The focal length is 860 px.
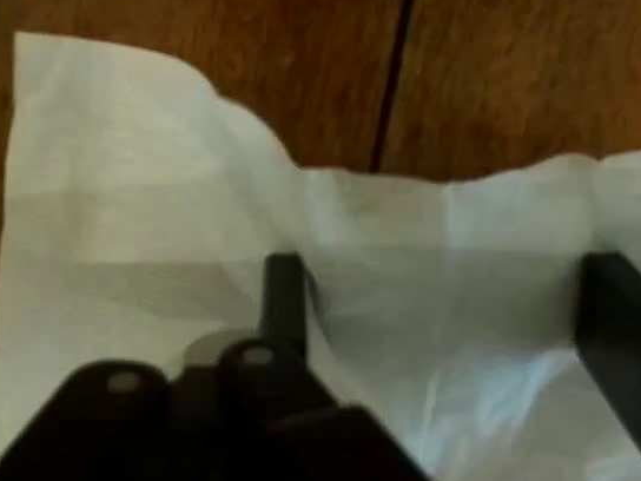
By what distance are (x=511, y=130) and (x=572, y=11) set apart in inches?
1.00

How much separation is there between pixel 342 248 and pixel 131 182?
4.4 cm

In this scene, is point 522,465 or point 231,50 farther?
point 522,465

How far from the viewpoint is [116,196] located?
0.170m

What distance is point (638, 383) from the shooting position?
14.2cm

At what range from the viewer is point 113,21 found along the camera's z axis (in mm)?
162

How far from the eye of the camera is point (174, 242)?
0.565 feet

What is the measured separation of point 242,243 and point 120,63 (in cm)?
4.2

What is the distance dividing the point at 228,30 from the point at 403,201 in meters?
0.048

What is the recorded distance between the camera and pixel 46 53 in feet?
0.534

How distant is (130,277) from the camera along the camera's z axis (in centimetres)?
17.5

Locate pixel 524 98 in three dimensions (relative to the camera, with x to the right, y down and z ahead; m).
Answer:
(0.040, -0.028, 0.171)

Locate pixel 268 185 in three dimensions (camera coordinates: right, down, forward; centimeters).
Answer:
(-1.0, -1.1, 17.0)

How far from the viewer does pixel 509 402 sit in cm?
18.2

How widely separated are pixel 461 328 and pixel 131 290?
0.067m

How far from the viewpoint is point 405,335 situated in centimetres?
17.6

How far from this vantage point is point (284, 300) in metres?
0.145

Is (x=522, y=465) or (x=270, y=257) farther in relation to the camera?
(x=522, y=465)

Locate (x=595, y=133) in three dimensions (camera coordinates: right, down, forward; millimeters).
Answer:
(55, -21, 174)

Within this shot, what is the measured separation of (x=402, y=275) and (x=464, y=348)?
0.067 ft
